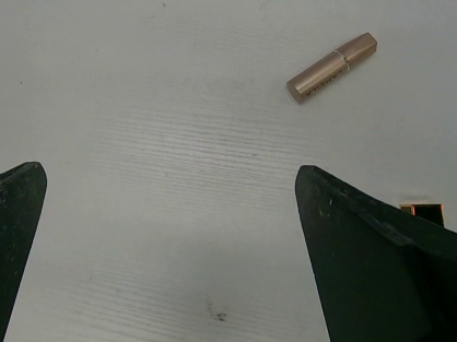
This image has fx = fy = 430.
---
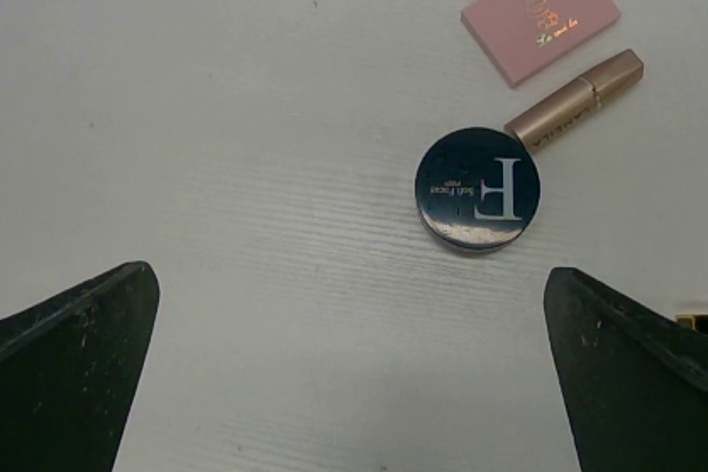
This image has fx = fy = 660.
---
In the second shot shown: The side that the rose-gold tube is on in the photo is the right.
